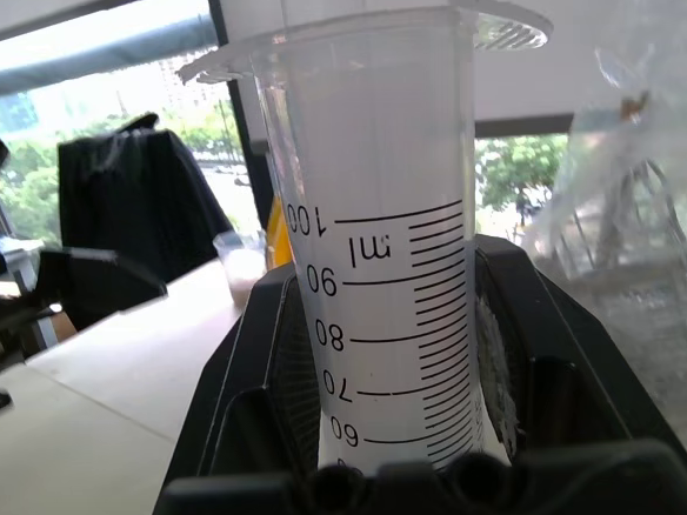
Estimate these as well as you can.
[request] Pixel [533, 285] and pixel [437, 439]: distance?
(a) 0.06 m (b) 0.02 m (c) 0.01 m (d) 0.04 m
[reply] (d) 0.04 m
[request] What depth does the camera see pixel [480, 246] at?
(a) 0.05 m (b) 0.23 m (c) 0.08 m (d) 0.14 m
[reply] (c) 0.08 m
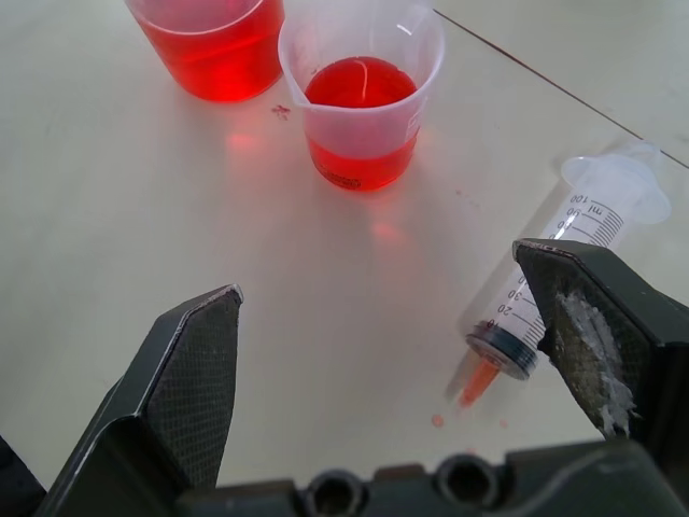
[request] Pixel [38, 200] and pixel [642, 299]: distance?
(a) 0.08 m (b) 0.16 m (c) 0.31 m (d) 0.61 m
[reply] (c) 0.31 m
[request] What depth does the camera see pixel [152, 143] at?
(a) 0.57 m (b) 0.13 m (c) 0.28 m
[reply] (c) 0.28 m
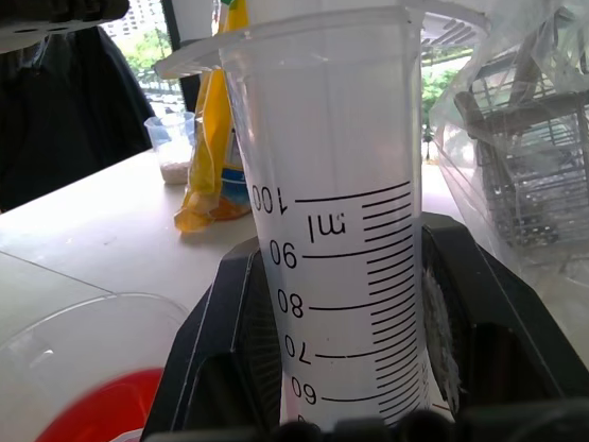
[request] Pixel [492, 104] and pixel [178, 363]: distance?
(a) 0.62 m (b) 0.07 m (c) 0.14 m (d) 0.30 m
[reply] (d) 0.30 m
[request] What depth does the camera see pixel [378, 233] at?
(a) 0.60 m (b) 0.15 m (c) 0.07 m (d) 0.30 m
[reply] (c) 0.07 m
